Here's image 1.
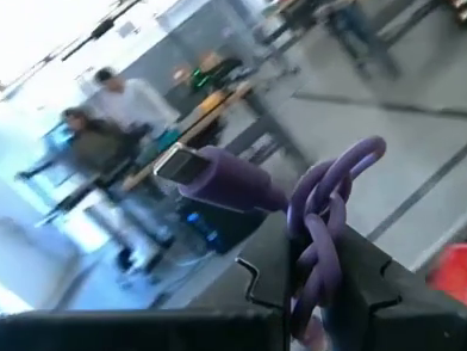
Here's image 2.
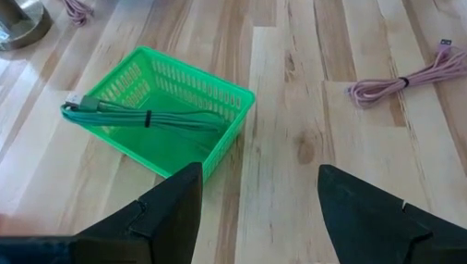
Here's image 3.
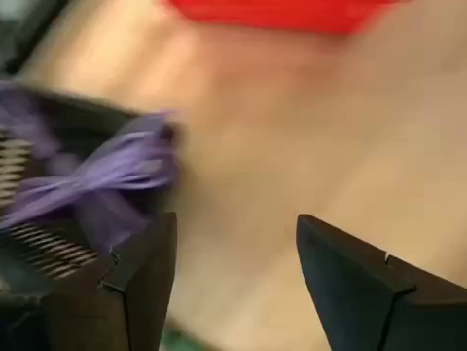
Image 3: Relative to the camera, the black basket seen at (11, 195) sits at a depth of 0.23 meters.
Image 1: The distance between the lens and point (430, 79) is 3.04 meters.
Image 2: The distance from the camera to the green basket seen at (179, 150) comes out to 0.32 meters.
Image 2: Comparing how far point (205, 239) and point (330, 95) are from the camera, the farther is point (330, 95).
